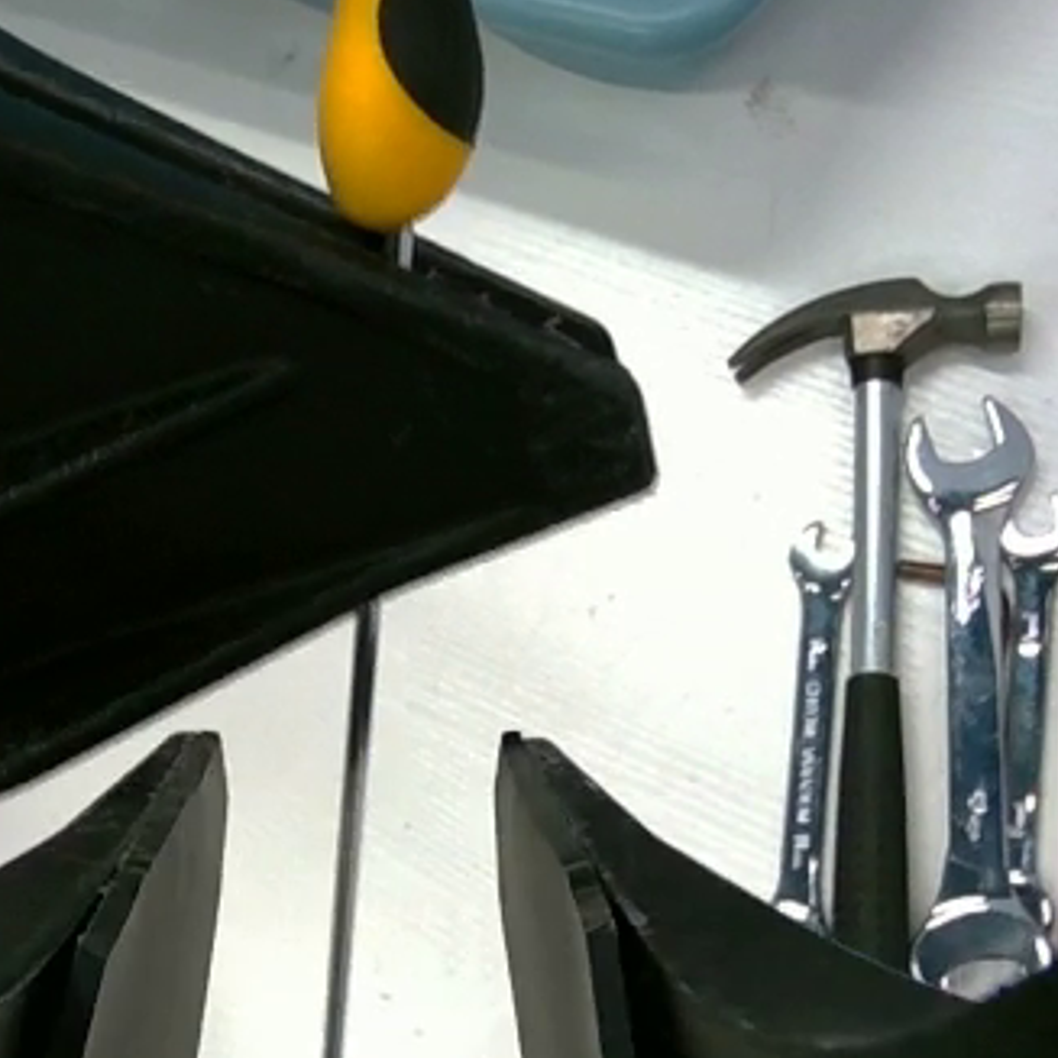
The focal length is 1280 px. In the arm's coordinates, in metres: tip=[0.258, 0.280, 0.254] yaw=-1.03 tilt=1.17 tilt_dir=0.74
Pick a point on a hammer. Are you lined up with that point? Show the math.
Hammer: at (888, 328)
Where the gripper would land, going straight down: (736, 861)
Offset right in the image ≈ 0.057 m
Offset up in the image ≈ 0.148 m
Image right, in the arm's axes = (cos(yaw), sin(yaw)) = (cos(-1.03), sin(-1.03)) = (0.515, -0.857)
Image up, in the arm's axes = (-sin(yaw), cos(yaw)) = (0.857, 0.515)
Move = offset right × image right + offset up × image up = 0.057 × (0.515, -0.857) + 0.148 × (0.857, 0.515) = (0.156, 0.027) m
Goal = tip + move = (0.258, 0.280) + (0.156, 0.027) = (0.414, 0.307) m
Length of the move = √(0.156² + 0.027²) = 0.158 m
Lined up (within 0.02 m)? 0.158 ≥ 0.02, so no
